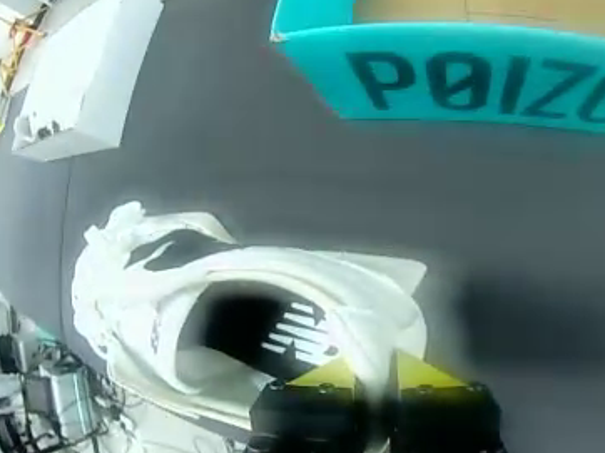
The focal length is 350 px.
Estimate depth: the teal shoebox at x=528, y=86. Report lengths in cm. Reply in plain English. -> Close to 21.8 centimeters.
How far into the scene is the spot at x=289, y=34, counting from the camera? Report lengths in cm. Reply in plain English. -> It's roughly 22.6 centimeters from the lens.
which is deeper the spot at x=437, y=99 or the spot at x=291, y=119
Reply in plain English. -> The spot at x=291, y=119.
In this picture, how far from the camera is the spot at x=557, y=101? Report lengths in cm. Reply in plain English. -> Somewhere near 22.5 centimeters.
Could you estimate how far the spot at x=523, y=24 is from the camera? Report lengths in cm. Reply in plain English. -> Close to 28.6 centimeters.
